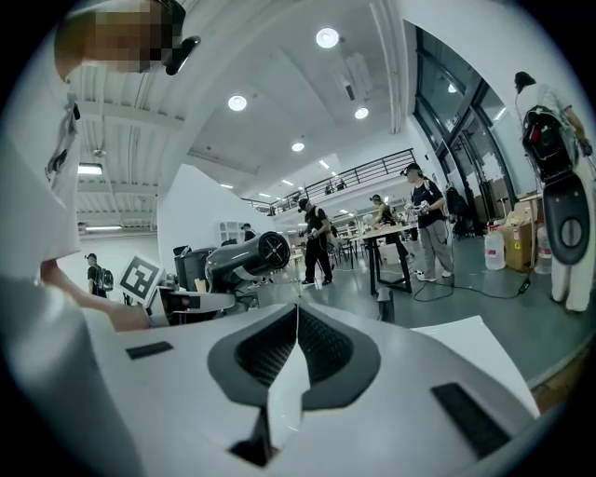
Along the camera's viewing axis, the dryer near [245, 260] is 0.17 metres out.
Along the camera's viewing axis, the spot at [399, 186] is 5.07 metres out.
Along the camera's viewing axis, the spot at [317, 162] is 7.04 metres out.
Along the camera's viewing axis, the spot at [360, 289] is 1.85 metres out.
